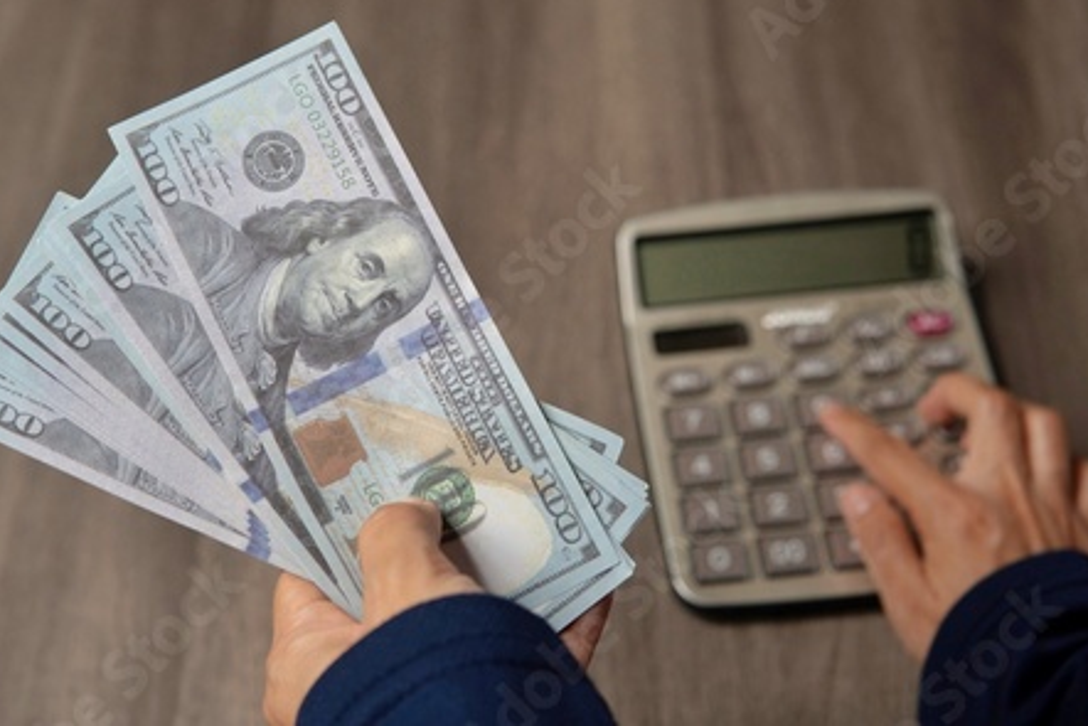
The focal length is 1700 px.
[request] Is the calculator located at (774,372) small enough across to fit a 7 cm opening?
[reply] No
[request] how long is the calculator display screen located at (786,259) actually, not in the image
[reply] Approx. 12.3 cm
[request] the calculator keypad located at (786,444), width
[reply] Approx. 13.9 cm
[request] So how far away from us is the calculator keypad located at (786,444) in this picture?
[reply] Approx. 68.8 cm
